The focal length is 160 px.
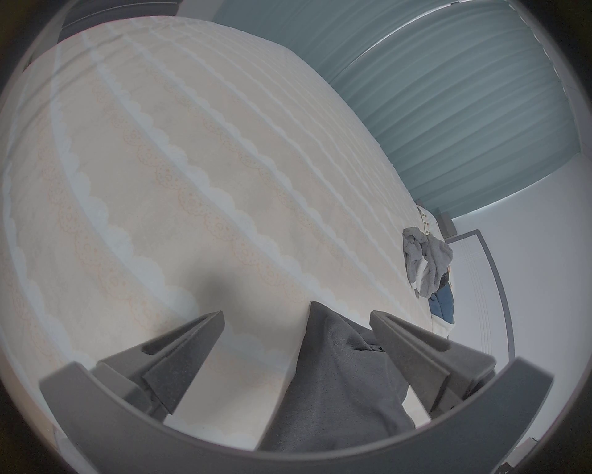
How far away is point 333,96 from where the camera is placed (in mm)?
611

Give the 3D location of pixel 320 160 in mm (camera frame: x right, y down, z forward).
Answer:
(44, -128, 252)

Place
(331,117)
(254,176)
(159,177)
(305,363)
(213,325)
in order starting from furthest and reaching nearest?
(331,117) → (254,176) → (305,363) → (159,177) → (213,325)

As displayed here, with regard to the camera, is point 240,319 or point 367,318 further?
point 367,318

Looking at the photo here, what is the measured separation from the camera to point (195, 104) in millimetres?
131

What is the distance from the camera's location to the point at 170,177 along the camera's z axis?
0.102 metres

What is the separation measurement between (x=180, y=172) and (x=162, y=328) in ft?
0.379

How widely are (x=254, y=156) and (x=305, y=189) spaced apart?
0.075 meters

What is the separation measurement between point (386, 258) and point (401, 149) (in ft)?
4.317

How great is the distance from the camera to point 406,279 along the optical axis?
0.351 m

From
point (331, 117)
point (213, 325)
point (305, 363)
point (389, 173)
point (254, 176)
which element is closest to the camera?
point (213, 325)

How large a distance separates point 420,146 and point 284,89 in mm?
1327

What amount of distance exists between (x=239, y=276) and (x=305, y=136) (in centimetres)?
25.3

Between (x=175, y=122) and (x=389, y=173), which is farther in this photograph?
(x=389, y=173)

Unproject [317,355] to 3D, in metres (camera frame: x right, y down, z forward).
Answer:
(0.020, 0.106, 0.123)

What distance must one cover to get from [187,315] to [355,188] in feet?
1.087

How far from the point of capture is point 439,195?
3.750ft

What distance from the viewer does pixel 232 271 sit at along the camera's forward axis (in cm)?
11.5

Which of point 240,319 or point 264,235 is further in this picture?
point 264,235

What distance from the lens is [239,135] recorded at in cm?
15.9

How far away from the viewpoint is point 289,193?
17.9 cm

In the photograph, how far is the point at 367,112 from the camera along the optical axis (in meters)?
1.016

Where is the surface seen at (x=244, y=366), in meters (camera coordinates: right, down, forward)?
(-0.036, 0.093, 0.093)
